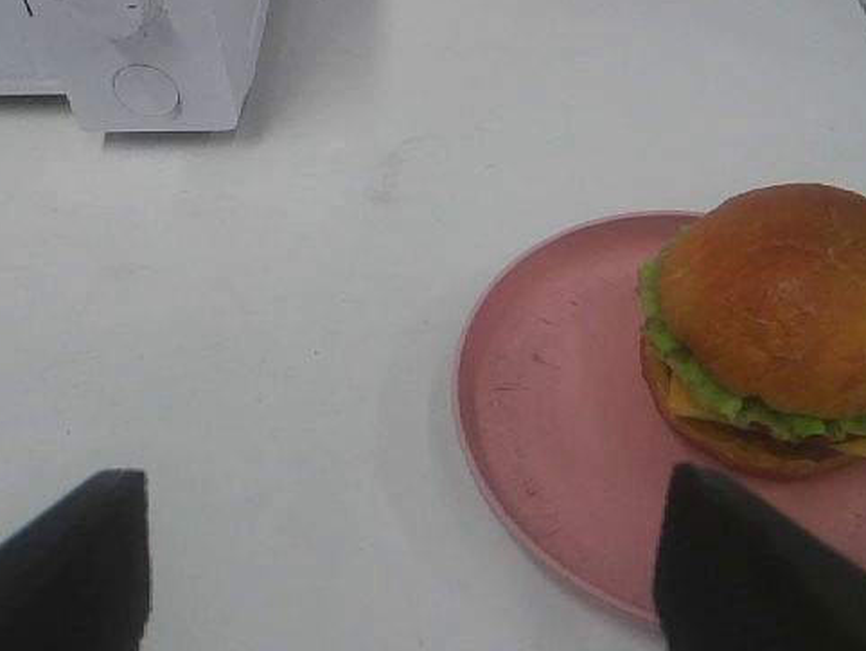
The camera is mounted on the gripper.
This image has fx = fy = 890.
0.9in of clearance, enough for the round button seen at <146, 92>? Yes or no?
No.

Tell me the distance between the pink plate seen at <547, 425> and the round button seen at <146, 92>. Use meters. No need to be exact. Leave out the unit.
0.28

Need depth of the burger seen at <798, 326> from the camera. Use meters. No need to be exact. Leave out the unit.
0.31

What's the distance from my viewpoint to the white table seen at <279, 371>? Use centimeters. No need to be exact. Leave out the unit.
43

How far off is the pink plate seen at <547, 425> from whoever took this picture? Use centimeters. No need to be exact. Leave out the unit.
40

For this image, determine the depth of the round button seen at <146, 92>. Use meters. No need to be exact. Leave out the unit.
0.50

